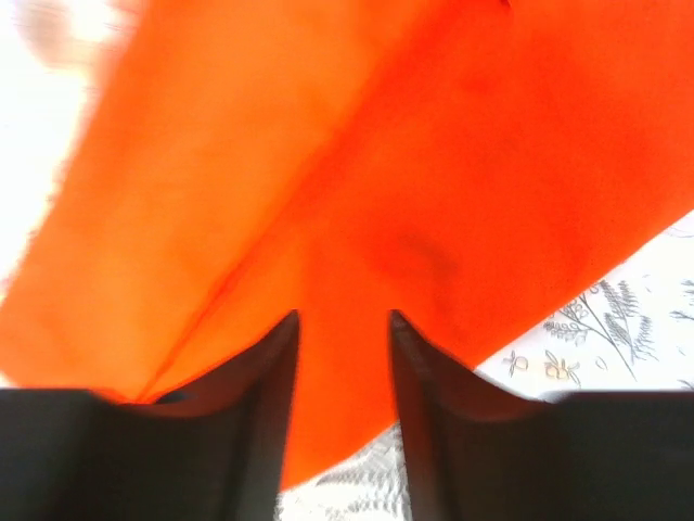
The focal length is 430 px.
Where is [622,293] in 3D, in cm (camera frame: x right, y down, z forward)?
(10.6, 1.1, 16.3)

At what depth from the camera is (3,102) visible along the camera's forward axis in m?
0.25

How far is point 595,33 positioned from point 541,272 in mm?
81

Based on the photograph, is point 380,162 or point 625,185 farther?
point 380,162

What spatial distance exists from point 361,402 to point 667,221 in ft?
0.47

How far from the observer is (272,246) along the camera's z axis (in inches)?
7.94

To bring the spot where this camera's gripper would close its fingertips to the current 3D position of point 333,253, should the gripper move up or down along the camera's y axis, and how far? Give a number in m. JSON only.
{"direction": "up", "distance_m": 0.024}

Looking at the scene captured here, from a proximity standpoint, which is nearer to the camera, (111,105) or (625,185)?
(625,185)

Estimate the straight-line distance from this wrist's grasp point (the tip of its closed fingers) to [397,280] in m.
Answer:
0.04

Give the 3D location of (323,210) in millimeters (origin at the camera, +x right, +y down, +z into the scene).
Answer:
(-10, -24, 186)

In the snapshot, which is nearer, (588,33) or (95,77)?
(588,33)

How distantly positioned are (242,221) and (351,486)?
0.15 m

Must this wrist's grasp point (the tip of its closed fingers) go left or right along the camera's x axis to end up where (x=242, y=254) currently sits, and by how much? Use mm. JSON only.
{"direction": "left", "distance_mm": 50}

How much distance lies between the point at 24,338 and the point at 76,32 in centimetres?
19.9

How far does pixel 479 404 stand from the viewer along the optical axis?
71 millimetres

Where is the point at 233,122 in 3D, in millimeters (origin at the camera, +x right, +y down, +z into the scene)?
(-52, -65, 194)

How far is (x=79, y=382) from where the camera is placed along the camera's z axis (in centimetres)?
28.0

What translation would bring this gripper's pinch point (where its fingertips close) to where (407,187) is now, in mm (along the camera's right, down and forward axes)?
(25, -50, 20)

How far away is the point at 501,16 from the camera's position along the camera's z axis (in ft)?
0.47

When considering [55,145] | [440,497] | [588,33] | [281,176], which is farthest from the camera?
[55,145]

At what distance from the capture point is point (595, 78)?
13.9 cm

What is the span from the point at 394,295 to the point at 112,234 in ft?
0.54

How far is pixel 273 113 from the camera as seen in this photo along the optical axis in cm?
18.4

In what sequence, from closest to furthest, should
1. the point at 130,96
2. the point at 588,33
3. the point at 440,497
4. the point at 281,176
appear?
the point at 440,497
the point at 588,33
the point at 281,176
the point at 130,96

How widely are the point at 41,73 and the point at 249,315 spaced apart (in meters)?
0.18

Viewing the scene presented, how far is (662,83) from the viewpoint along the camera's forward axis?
13.3 cm

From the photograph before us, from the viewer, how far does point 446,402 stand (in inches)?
2.82
